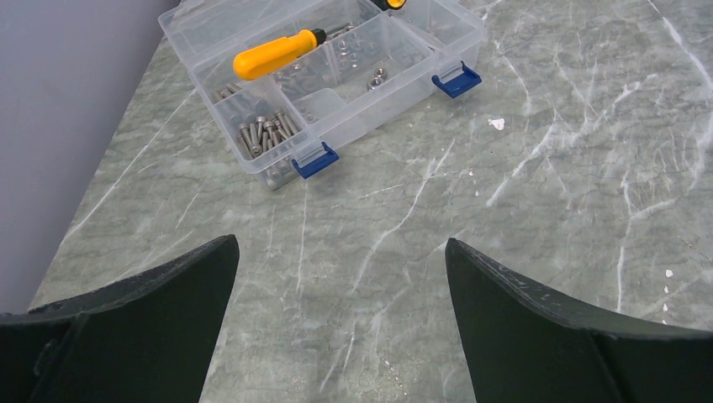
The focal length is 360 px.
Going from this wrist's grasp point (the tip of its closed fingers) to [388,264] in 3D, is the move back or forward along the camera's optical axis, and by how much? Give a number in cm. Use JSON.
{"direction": "forward", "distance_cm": 7.6}

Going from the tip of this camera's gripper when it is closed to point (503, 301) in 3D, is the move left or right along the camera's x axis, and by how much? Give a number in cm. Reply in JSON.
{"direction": "right", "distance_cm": 4.4}

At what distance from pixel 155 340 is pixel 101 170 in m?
0.276

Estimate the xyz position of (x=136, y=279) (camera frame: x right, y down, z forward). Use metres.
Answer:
(-0.059, 0.020, 0.097)

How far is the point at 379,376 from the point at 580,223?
0.150 m

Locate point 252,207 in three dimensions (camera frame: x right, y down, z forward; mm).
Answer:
(-74, 3, 260)

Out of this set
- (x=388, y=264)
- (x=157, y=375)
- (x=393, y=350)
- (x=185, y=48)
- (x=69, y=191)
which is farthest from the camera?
(x=185, y=48)

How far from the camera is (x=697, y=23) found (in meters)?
0.282

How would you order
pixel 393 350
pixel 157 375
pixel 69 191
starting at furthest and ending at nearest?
pixel 69 191 → pixel 393 350 → pixel 157 375

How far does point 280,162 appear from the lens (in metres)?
0.239

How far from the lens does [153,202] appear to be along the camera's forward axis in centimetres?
27.6

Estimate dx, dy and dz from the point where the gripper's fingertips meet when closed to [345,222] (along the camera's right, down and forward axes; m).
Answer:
(-0.001, -0.005, 0.094)

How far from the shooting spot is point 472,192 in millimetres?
240

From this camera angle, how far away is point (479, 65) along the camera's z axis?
0.964ft

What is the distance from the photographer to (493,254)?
218 millimetres

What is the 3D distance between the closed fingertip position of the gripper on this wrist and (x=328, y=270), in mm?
84

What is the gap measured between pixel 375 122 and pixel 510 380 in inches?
8.38

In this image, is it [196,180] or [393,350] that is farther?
[196,180]

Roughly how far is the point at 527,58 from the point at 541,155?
96 millimetres

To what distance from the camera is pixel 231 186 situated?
0.273 m

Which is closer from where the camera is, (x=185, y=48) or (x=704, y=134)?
(x=704, y=134)

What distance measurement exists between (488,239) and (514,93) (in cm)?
12.5

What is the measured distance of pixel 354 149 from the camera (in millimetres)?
271

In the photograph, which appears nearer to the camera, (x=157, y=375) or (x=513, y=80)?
(x=157, y=375)

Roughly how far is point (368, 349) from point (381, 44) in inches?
8.88

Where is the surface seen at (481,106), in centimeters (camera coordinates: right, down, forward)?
(9.5, -7.4, 27.4)

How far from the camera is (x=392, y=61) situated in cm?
29.4
